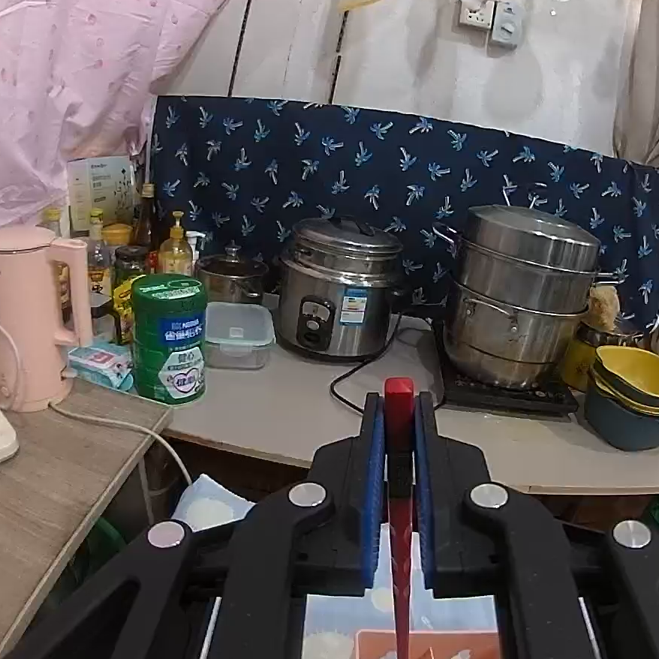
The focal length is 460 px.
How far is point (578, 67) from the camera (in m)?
1.136
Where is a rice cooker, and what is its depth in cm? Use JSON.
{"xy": [338, 293], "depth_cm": 87.5}
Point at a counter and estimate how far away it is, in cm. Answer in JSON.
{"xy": [285, 406], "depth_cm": 74.7}
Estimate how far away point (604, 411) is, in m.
0.795
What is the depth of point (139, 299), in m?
0.614
